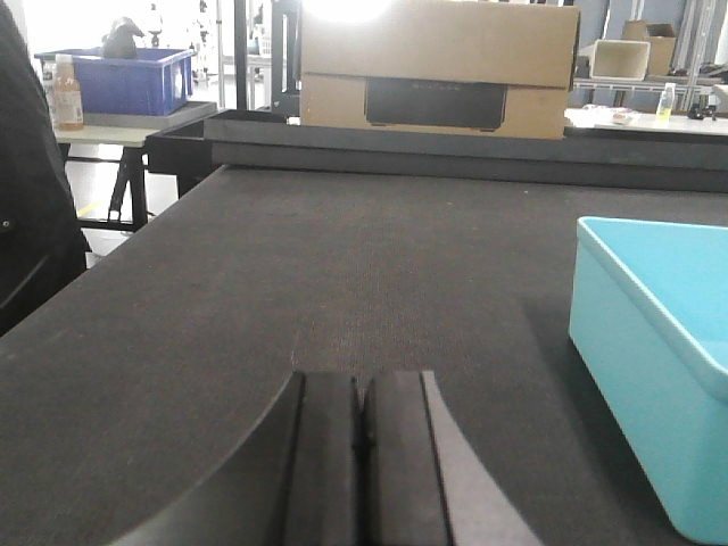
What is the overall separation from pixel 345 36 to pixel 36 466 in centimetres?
79.9

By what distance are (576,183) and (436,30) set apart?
0.359m

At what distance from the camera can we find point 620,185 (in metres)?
0.992

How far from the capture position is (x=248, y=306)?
507 millimetres

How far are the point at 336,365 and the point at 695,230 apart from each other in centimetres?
30.7

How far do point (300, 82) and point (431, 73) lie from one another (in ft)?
0.730

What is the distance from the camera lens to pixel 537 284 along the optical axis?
1.874 ft

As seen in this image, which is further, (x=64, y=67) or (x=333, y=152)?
(x=64, y=67)

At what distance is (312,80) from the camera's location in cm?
95.8

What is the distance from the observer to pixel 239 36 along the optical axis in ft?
5.110

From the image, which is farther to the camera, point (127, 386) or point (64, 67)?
point (64, 67)

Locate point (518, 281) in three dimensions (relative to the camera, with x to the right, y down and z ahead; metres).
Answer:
(0.173, 0.033, 0.580)

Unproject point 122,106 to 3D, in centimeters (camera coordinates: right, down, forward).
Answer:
(-59.1, -37.4, 148.1)

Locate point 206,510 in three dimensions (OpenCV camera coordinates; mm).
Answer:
(-18, 33, 73)

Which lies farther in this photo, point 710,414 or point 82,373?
point 82,373

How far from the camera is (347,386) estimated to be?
0.099m

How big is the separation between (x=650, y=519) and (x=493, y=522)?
0.935 ft

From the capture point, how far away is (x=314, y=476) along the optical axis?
0.078m

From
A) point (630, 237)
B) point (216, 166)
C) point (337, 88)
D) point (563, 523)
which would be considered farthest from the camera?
point (216, 166)

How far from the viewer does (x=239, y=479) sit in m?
0.078

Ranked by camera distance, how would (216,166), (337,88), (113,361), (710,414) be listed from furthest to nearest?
(216,166) > (337,88) > (113,361) > (710,414)

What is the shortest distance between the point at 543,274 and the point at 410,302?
168mm

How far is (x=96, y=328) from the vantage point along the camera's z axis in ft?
1.525
